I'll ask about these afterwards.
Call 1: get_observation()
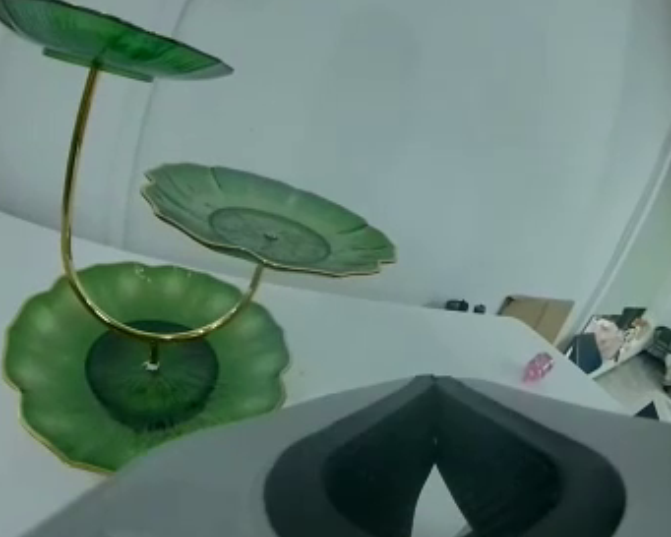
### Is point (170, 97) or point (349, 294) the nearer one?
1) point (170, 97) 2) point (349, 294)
1

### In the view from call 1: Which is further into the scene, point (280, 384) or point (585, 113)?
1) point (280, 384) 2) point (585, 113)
2

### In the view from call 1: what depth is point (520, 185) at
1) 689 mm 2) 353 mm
1

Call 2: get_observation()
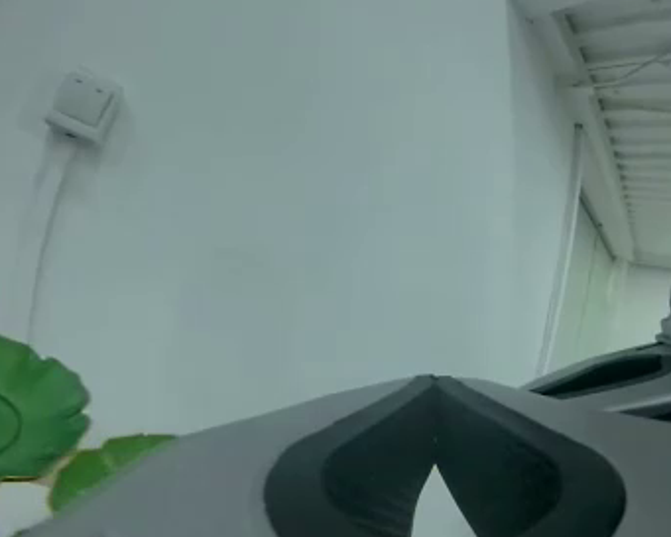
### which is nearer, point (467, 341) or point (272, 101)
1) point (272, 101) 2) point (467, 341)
1

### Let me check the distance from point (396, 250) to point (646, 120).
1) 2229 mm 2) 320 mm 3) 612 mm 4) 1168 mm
1

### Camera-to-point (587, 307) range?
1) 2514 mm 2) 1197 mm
1

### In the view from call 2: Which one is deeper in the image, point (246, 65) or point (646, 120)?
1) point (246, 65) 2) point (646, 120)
2

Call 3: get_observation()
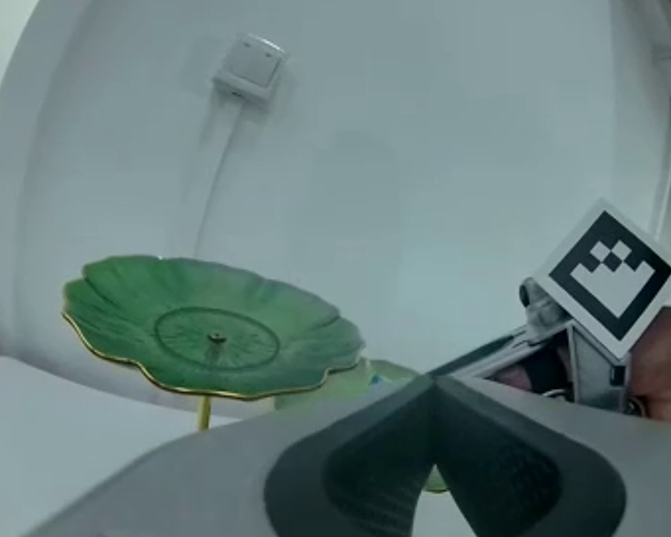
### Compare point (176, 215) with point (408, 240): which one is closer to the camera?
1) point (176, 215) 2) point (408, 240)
1

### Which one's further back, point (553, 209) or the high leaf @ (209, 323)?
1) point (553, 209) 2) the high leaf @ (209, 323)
1

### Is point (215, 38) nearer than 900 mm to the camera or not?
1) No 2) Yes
2

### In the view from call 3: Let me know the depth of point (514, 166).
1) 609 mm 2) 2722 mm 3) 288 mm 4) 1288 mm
1

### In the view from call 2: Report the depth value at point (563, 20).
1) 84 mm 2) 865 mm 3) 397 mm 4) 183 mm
2

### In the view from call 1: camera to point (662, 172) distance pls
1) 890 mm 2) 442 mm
1

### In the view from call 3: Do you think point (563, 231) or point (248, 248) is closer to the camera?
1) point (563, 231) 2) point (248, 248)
2

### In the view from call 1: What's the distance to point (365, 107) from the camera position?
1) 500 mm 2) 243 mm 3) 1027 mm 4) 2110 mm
1

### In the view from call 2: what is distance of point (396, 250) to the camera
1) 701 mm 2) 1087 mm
1

